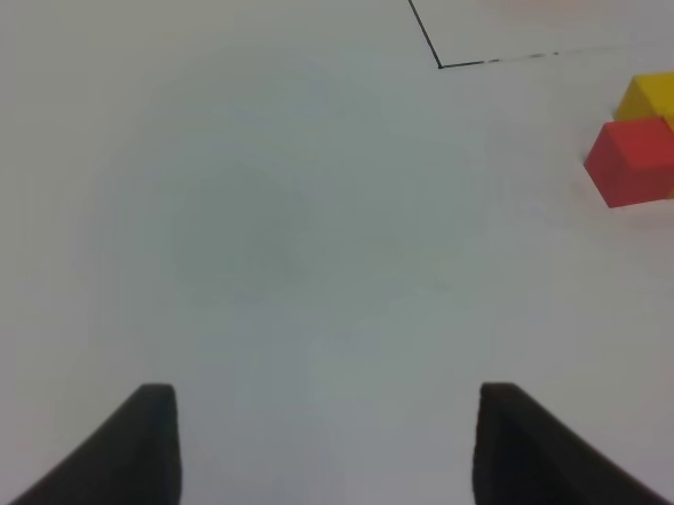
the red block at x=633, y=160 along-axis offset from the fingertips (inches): 12
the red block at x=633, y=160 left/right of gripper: right
